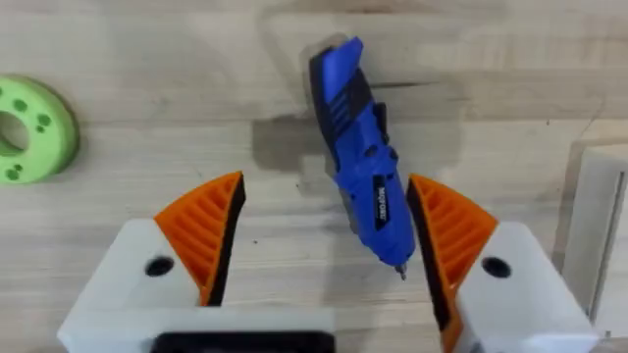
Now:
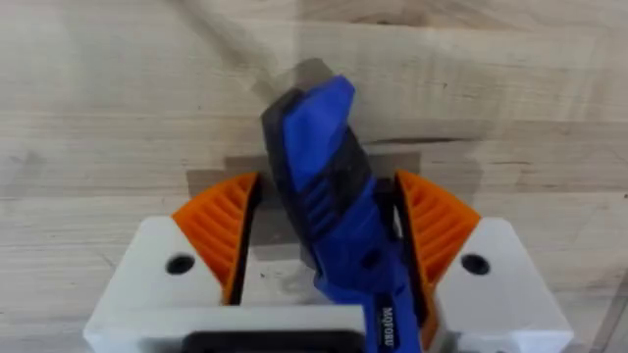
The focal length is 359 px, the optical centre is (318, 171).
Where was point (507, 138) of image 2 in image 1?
[453, 82]
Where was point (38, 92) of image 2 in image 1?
[171, 61]
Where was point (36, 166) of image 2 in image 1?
[165, 107]
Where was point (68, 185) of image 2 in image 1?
[181, 120]
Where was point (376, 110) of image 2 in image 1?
[365, 65]
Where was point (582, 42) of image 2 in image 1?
[491, 17]
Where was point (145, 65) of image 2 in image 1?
[231, 42]
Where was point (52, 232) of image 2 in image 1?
[168, 153]
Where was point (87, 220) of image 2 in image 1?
[190, 144]
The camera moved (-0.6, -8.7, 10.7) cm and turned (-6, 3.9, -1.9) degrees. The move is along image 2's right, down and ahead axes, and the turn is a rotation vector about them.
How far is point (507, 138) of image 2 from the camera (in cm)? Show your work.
In image 1: (453, 82)
Lens distortion: small
Corrected for the turn = (453, 82) rotated by (6, -3.9, 1.9) degrees = (433, 48)
Parallax in y = 48 - 138 = -90 px
Pixels from centre = 48 - 171 = -123 px
Depth = (focal length * move down - pixels from centre * move ahead) / parallax = (359 * (-8.7) - (-123) * 10.7) / (-90) = (-3123.3 - (-1316.1)) / (-90) = -1807.2 / (-90) = 20.1 cm
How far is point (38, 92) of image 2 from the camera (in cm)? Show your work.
In image 1: (171, 61)
Lens distortion: small
Corrected for the turn = (171, 61) rotated by (6, -3.9, 1.9) degrees = (140, 8)
Parallax in x = 140 - 38 = 102 px
Pixels from centre = 140 - 318 = -178 px
Depth = (focal length * move right - pixels from centre * move ahead) / parallax = (359 * (-0.6) - (-178) * 10.7) / 102 = (-215.4 - (-1904.6)) / 102 = 1689.2 / 102 = 16.6 cm
